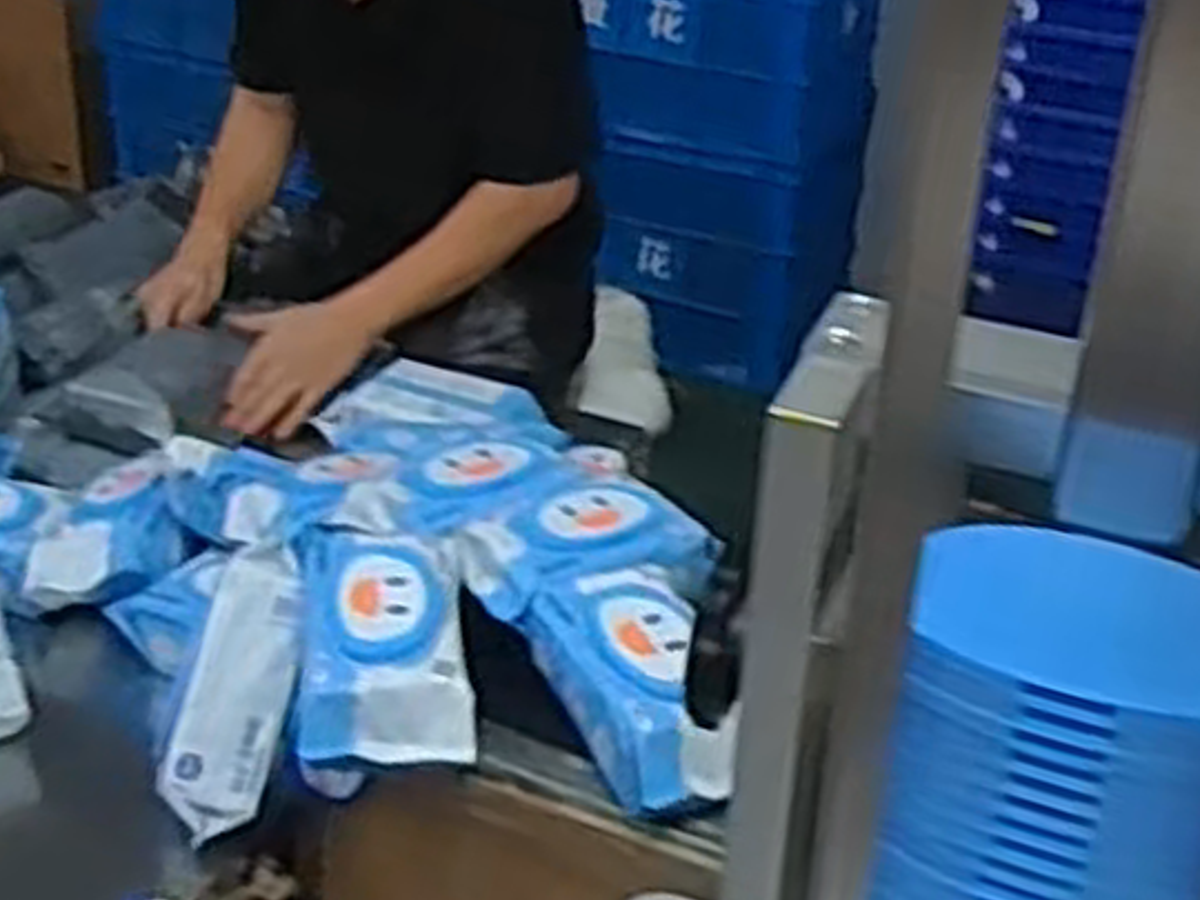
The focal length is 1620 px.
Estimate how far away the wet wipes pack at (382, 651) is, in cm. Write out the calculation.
Opposite edges: (376, 532), (376, 772)
Actual span ~ 15.9 cm
Span in pixels = 772 - 532 = 240 px
Distance from the camera = focal length * actual span / span in pixels = 1620 * 15.9 / 240 = 107.3 cm
